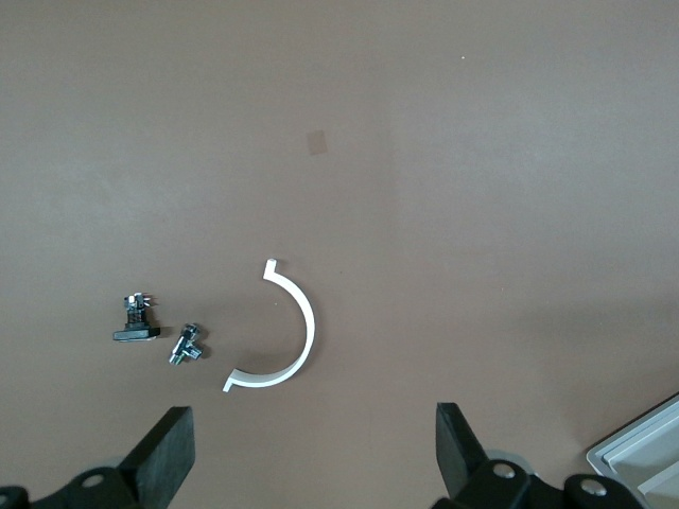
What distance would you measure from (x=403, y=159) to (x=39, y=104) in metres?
0.497

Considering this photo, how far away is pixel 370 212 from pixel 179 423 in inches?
17.15

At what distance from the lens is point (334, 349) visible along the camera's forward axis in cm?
56.9

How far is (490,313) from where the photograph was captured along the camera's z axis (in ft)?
1.812

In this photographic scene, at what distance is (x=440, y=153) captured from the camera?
534 mm

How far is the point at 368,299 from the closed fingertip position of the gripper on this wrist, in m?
0.397

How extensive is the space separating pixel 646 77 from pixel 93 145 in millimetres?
725

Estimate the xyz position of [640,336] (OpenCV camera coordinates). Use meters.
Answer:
(0.398, 0.104, 0.545)

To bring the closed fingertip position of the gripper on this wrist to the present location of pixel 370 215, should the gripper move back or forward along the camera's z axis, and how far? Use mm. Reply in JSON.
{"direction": "forward", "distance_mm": 383}

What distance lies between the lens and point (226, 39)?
0.533m

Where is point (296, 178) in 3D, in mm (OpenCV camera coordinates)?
(-61, -107, 547)

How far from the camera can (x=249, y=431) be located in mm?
588

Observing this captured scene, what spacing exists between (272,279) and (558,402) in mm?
426

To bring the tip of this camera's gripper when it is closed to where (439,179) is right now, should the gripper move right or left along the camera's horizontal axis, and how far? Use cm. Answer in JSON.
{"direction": "right", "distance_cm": 13.7}

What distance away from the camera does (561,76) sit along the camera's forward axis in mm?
516

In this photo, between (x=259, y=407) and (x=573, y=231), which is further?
(x=259, y=407)

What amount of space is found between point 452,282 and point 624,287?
226mm

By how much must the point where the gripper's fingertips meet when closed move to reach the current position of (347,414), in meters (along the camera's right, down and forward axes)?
(0.017, 0.156, 0.414)

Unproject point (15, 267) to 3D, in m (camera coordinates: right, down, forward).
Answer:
(-0.465, 0.012, 0.579)

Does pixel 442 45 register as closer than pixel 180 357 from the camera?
Yes

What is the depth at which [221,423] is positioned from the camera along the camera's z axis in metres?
0.589

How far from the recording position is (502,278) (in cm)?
54.7

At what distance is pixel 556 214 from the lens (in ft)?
1.753

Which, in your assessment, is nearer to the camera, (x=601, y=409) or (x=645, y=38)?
(x=645, y=38)

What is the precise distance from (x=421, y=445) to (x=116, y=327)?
0.464m
